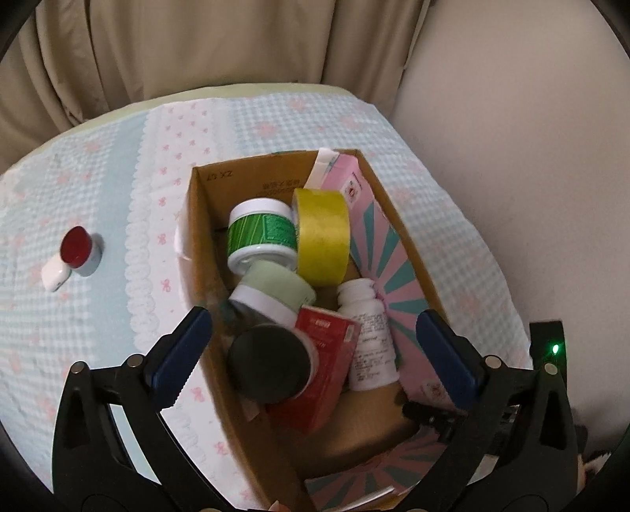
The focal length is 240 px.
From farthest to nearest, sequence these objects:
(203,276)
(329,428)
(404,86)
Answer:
(404,86), (329,428), (203,276)

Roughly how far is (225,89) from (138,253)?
447 millimetres

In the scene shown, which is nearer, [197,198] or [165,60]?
[197,198]

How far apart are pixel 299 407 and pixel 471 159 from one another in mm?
585

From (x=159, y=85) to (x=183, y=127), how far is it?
24.2 centimetres

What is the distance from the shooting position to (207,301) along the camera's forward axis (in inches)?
5.82

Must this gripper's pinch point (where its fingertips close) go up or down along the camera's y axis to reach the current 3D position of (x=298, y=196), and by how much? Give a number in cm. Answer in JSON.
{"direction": "up", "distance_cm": 7.5}

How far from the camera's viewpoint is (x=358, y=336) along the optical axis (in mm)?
192

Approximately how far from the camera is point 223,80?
1.612 feet

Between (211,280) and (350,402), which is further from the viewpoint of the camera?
(350,402)

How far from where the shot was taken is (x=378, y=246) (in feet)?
0.780

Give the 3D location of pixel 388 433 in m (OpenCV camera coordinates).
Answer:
(0.077, 0.202, 0.189)

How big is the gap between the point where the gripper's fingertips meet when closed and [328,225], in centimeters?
8.5

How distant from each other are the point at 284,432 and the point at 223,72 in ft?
2.332

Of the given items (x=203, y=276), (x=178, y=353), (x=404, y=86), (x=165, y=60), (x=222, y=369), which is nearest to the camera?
(x=178, y=353)

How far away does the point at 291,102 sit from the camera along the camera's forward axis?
0.465m

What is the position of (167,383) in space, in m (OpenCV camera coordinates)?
(-0.050, 0.047, 0.060)

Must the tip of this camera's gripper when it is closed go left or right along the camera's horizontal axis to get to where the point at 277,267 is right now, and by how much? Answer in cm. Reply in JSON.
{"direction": "left", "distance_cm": 3.2}

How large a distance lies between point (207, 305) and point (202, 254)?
44 millimetres

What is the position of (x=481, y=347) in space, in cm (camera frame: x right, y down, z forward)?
(23.5, 14.8, 26.0)

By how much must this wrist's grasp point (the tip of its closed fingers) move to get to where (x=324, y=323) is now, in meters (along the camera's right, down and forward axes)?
(0.007, 0.027, 0.049)

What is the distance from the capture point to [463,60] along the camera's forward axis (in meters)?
0.365

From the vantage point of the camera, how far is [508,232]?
1.312 ft

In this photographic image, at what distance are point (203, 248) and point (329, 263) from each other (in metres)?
0.104

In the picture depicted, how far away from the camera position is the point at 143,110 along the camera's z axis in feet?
1.261

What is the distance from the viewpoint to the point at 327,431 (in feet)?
0.608

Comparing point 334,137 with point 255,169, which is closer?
point 255,169
